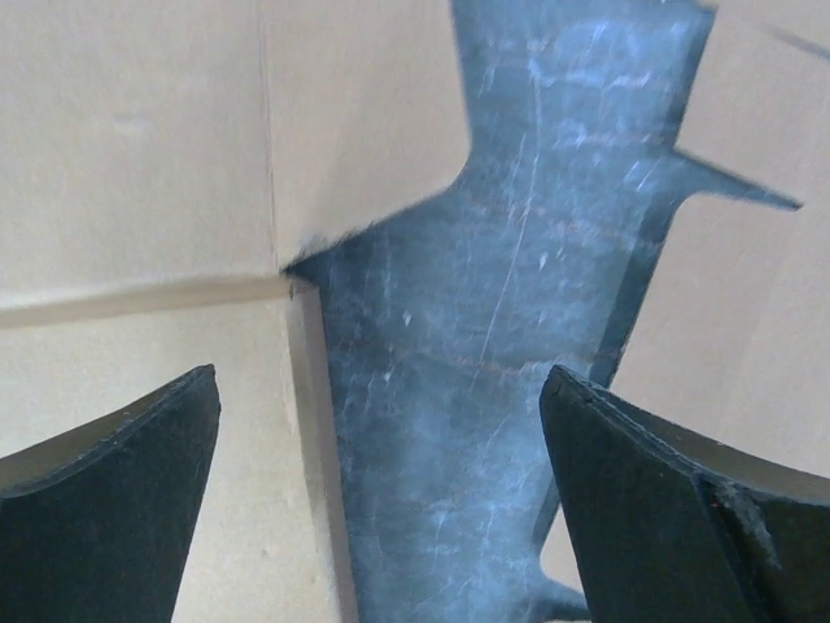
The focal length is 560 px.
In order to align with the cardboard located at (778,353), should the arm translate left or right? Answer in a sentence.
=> The lateral correction needed for the cardboard located at (778,353) is to the right.
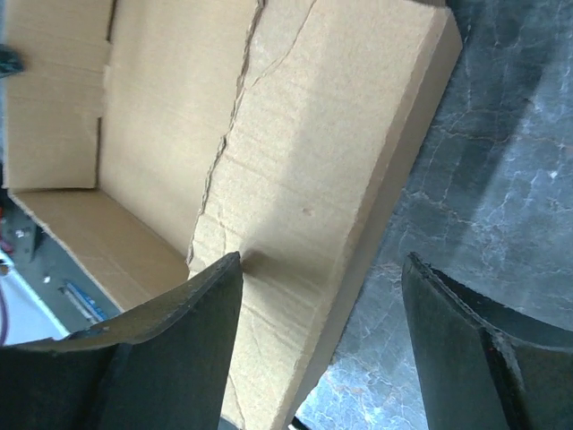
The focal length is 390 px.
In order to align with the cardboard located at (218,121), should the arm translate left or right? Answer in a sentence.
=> The lateral correction needed for the cardboard located at (218,121) is to the left.
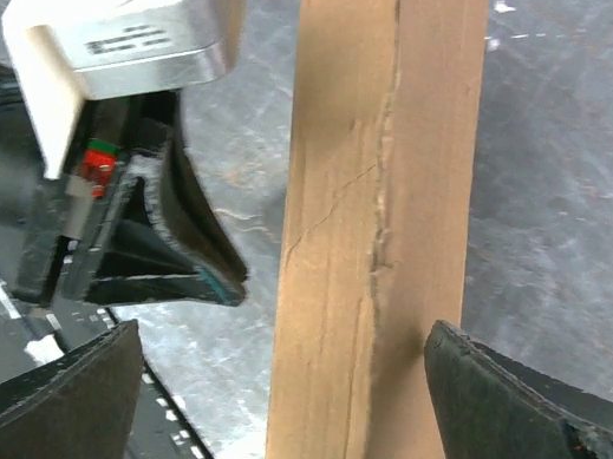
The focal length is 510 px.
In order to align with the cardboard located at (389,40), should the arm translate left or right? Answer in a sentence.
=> The lateral correction needed for the cardboard located at (389,40) is to the right.
